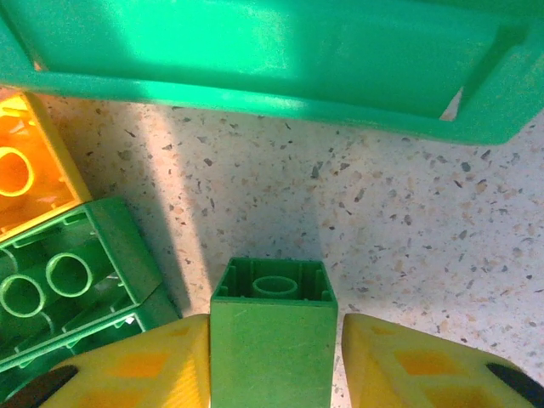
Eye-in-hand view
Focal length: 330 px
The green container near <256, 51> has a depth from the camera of 6.5 centimetres.
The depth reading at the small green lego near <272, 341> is 8.3 centimetres.
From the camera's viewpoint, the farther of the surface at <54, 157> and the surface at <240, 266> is the surface at <240, 266>.
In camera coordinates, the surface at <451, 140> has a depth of 7.8 centimetres.
